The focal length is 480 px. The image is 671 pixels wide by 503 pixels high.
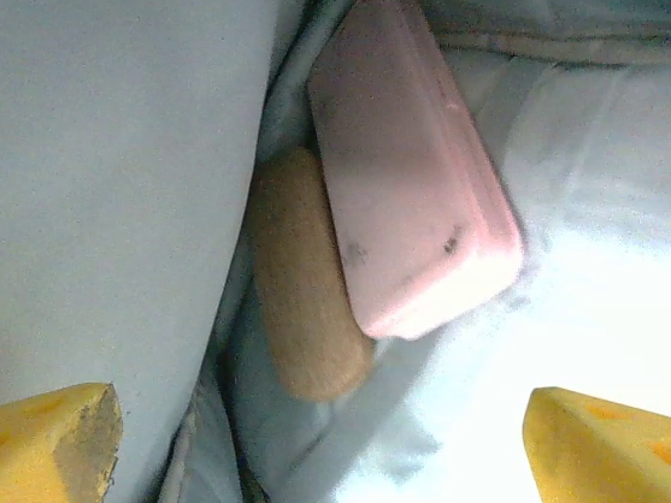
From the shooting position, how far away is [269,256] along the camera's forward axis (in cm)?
27.0

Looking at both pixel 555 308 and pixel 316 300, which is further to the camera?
pixel 316 300

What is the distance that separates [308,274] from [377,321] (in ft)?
0.170

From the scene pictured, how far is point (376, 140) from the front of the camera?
0.233m

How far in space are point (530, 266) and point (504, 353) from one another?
3.8 centimetres

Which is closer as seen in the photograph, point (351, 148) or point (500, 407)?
point (500, 407)

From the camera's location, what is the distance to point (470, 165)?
0.204 metres

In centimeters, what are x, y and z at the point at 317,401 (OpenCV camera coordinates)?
(-1.0, 7.8, 24.8)

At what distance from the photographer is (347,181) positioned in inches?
9.59

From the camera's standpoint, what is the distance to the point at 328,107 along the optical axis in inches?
10.44

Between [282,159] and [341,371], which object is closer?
[341,371]

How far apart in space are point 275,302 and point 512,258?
128 mm

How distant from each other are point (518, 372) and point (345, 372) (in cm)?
8.1

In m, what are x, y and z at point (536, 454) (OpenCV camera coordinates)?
(0.038, 0.039, 0.092)

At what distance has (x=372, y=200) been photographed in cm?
22.9

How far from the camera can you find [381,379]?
230mm

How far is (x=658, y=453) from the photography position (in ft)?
0.235

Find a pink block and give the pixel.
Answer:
(412, 157)
